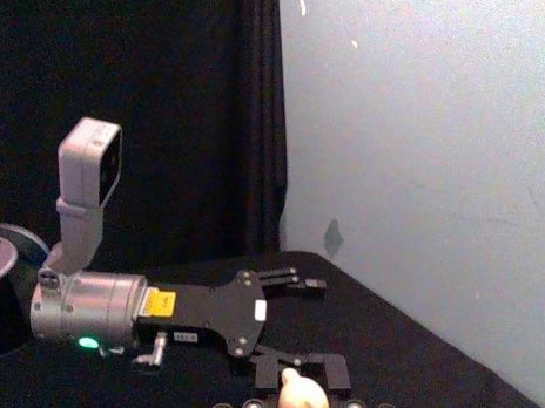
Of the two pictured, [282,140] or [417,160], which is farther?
[282,140]

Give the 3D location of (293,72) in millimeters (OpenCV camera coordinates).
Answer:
(41, -258, 916)

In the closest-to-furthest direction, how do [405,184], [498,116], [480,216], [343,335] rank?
1. [498,116]
2. [480,216]
3. [343,335]
4. [405,184]

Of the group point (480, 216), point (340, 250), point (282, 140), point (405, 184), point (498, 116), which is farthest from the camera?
point (282, 140)

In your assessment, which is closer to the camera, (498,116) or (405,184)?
(498,116)

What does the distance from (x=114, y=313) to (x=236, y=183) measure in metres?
0.692

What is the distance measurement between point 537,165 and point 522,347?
18.9cm

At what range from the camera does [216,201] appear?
101.2 centimetres

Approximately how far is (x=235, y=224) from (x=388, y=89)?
1.662 feet

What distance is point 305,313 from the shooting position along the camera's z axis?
0.643 meters

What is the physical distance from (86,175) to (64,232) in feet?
0.191

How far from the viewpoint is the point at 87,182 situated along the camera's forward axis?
26.9 cm

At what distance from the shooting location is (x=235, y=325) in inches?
13.55

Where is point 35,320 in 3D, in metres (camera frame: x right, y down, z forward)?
(-0.172, 0.085, 0.334)

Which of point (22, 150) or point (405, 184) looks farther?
point (22, 150)

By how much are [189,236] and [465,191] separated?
2.068ft

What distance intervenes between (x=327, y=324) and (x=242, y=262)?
266 millimetres

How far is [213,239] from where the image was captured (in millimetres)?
1029

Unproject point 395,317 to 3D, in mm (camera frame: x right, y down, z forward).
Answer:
(168, 155, 624)

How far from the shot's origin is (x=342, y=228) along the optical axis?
2.608 ft

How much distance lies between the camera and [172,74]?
92.0 centimetres

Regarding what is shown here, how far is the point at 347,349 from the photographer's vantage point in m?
0.548

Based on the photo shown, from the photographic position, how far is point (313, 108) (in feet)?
2.811
